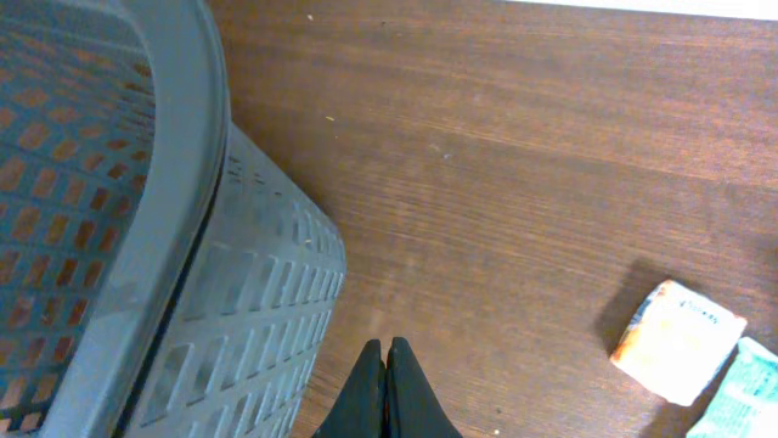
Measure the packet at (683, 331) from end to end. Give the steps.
Physical size ≈ 7.9 cm
Edges: (649, 390), (703, 297)
Size in the image = sqrt((703 - 649)^2 + (390 - 297)^2) = 108 px
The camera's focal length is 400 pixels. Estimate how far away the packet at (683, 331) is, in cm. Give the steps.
Depth = focal length * physical size / size in the image = 400 * 7.9 / 108 = 29.3 cm
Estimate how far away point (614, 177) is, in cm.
34.2
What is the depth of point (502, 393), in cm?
32.7
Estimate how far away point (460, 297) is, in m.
0.350
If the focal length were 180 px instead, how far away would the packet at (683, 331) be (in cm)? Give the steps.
Depth = focal length * physical size / size in the image = 180 * 7.9 / 108 = 13.2 cm
